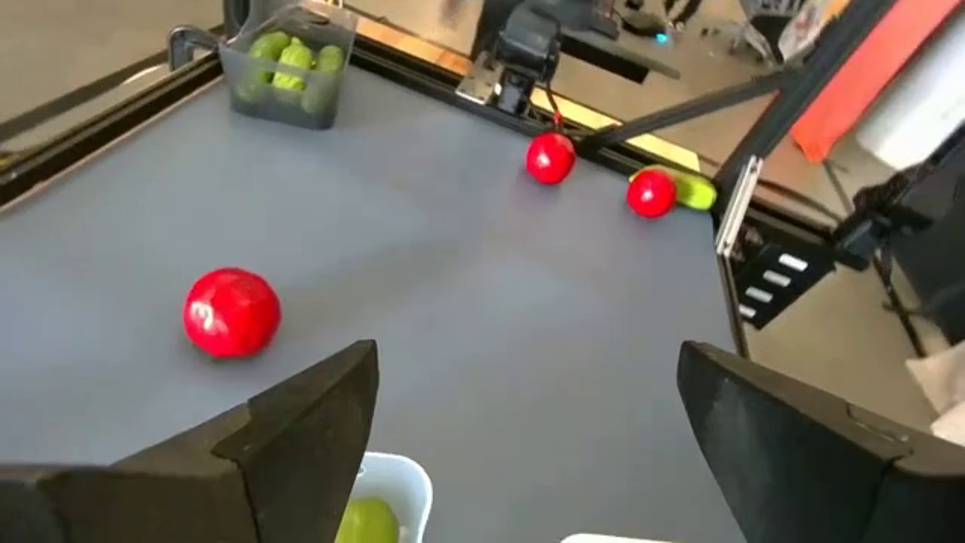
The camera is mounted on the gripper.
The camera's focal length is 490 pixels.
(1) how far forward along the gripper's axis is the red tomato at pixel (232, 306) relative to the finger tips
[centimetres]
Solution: approximately 23.2 cm
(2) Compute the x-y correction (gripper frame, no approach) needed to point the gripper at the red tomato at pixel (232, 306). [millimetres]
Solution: left 198 mm, down 88 mm
